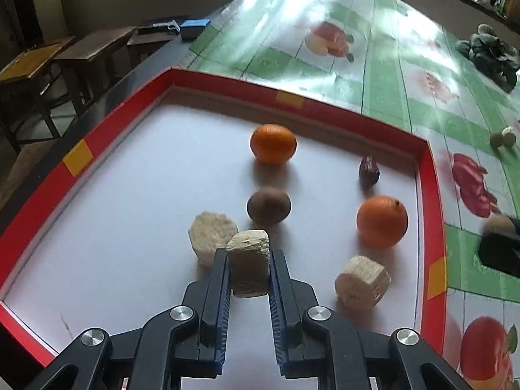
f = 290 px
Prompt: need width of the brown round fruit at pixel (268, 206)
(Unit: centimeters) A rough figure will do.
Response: I'd estimate 3 centimeters.

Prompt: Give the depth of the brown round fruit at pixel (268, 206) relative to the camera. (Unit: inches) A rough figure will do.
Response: Roughly 7 inches from the viewpoint.

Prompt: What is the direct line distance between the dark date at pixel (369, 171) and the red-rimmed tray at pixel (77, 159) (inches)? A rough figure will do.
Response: That's roughly 9 inches.

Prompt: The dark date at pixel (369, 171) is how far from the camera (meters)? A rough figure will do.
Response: I'd say 0.21 meters.

